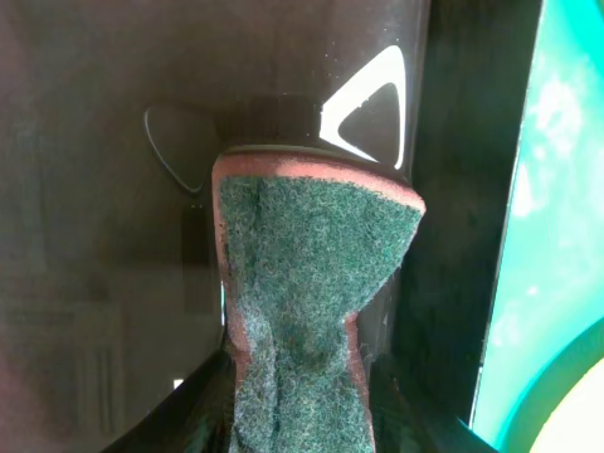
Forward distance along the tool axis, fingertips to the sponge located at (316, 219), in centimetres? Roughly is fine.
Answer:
1cm
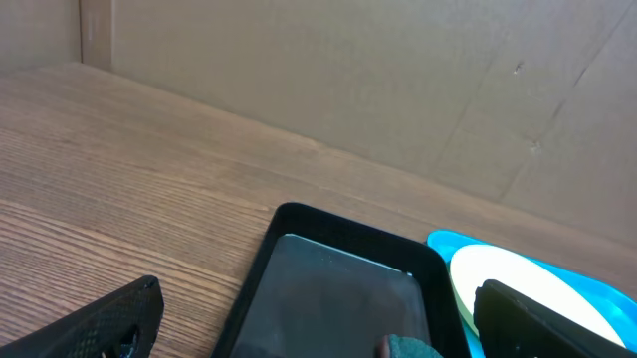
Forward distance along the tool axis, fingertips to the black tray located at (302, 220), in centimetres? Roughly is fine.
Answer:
23cm
